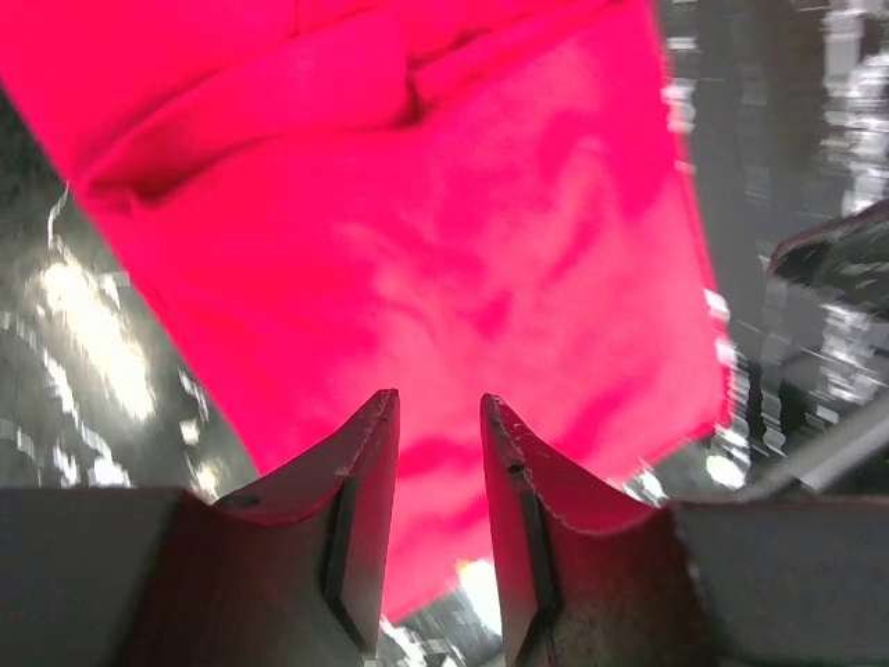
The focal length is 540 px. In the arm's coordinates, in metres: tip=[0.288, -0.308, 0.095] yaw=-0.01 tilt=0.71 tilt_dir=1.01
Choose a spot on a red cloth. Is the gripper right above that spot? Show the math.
Red cloth: pixel (427, 200)
Where the gripper would land: (374, 348)
Error right in the picture ≈ 0.019 m
Error up in the picture ≈ 0.053 m
Picture right, in the arm's axes = (cos(yaw), sin(yaw)) = (cos(-0.01), sin(-0.01)) = (1.000, -0.010)
Picture up, in the arm's axes = (-sin(yaw), cos(yaw)) = (0.010, 1.000)
Move = error right × picture right + error up × picture up = 0.019 × (1.000, -0.010) + 0.053 × (0.010, 1.000) = (0.020, 0.053) m
Goal = tip + move = (0.288, -0.308) + (0.020, 0.053) = (0.308, -0.255) m
Distance to move = √(0.020² + 0.053²) = 0.057 m
Lined up (within 0.02 m)? 0.057 ≥ 0.02, so no
